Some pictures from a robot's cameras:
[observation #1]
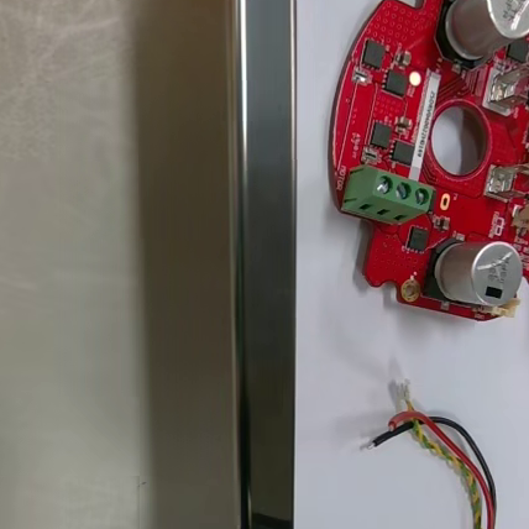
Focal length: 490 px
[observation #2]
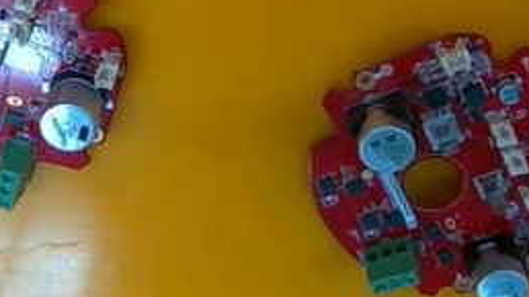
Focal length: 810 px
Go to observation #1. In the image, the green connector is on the right.
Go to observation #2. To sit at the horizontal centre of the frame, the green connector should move left.
